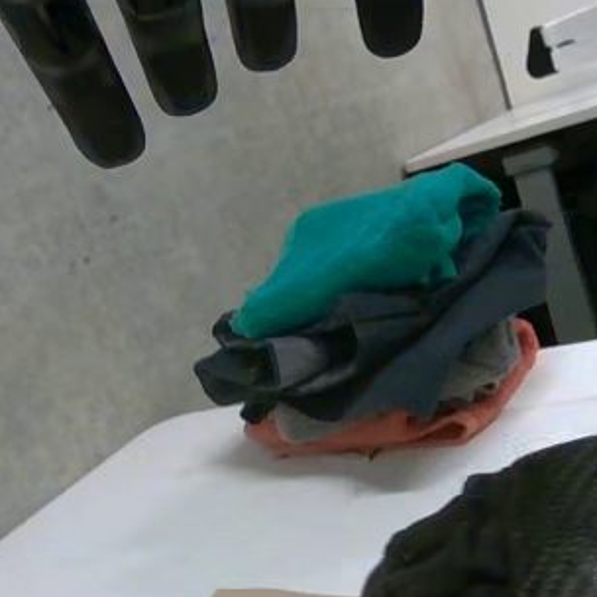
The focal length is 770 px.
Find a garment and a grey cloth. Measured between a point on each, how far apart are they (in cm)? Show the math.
Garment: pixel (362, 364), depth ≈ 53.8 cm
Grey cloth: pixel (493, 354), depth ≈ 58.8 cm
Difference across the image ≈ 9.7 cm
Depth difference = 58.8 - 53.8 = 5.0 cm
Straight-line distance = √(difference across the image² + depth difference²) = √(9.7² + 5.0²) = 10.9 cm
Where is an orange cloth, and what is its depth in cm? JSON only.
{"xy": [397, 429], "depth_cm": 59.7}
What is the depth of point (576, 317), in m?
1.785
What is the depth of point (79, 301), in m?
0.866
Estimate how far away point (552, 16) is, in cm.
243.2
